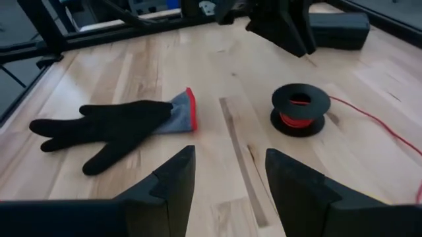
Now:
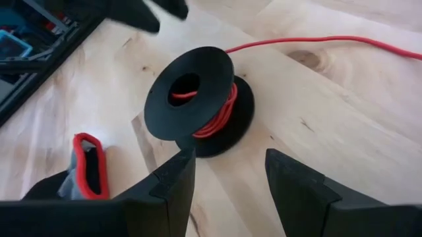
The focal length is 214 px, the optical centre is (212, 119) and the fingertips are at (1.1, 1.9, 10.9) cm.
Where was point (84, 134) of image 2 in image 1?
[190, 89]
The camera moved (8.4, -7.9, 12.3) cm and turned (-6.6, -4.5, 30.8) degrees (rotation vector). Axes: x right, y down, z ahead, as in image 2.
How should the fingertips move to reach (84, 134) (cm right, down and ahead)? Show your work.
Same point in image 1: (190, 89)
Lens distortion: small
Corrected for the turn = (190, 89) rotated by (6.6, 4.5, -30.8) degrees = (187, 76)
Shift in x = 187 - 84 = 103 px
Pixels from centre = 187 - 212 = -25 px
Depth = (focal length × move right - pixels from centre × move ahead) / shift = (214 × 8.4 - (-25) × 12.3) / 103 = (1797.6 - (-307.5)) / 103 = 2105.1 / 103 = 20.4 cm
Right of the camera = (x - centre x) × depth / focal length = (84 - 212) × 20.4 / 214 = -12.2 cm
Down from the camera = (y - centre y) × depth / focal length = (134 - 119) × 20.4 / 214 = 1.4 cm
From the fingertips = (right, down, depth) - fingertips = (-12.2, 1.4, 20.4) - (1.1, 1.9, 10.9) = (-13.3, -0.5, 9.5) cm
Between the fingers? no
